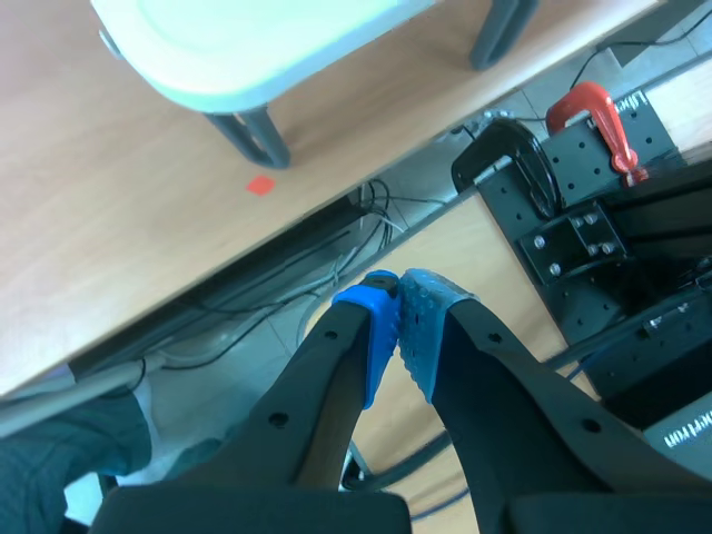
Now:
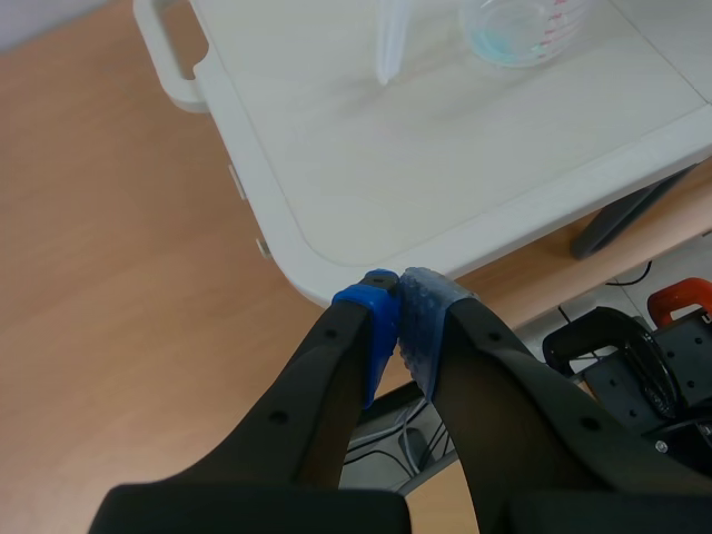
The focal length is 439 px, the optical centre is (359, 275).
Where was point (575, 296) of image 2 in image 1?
[475, 110]
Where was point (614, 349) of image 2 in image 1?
[508, 160]
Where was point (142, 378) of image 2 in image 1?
[40, 231]
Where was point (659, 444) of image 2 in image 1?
[537, 240]
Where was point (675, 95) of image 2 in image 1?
out of view
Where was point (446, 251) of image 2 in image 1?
[308, 31]
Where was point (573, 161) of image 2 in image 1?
out of view
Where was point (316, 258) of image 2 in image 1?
[167, 47]
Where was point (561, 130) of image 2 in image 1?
out of view
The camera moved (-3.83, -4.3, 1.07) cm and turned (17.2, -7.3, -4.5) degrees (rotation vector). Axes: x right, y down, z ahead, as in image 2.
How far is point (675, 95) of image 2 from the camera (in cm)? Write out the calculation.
Match in image 1: out of view, so can't triangulate
Depth by eye ~ 26.3 cm
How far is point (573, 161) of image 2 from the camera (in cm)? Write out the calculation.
Match in image 1: out of view, so can't triangulate
Depth by eye ~ 25.9 cm
